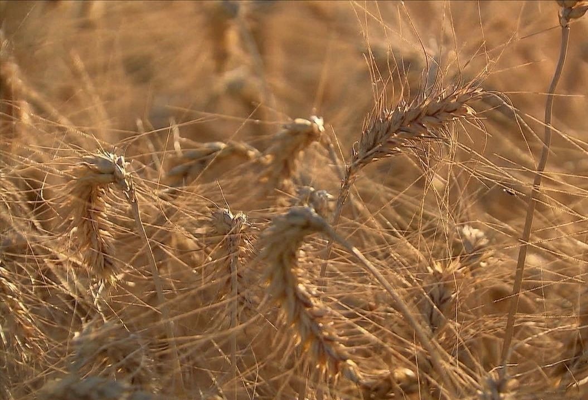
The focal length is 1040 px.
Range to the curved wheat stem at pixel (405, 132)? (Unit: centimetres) approx. 54.7 cm
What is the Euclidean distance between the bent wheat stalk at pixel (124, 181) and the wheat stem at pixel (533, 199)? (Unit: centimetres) approx. 21.7 cm
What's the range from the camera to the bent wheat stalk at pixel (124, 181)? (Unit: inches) approx. 21.3 in
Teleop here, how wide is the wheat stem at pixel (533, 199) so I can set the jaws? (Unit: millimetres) approx. 4 mm
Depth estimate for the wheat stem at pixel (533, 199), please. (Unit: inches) approx. 21.9 in
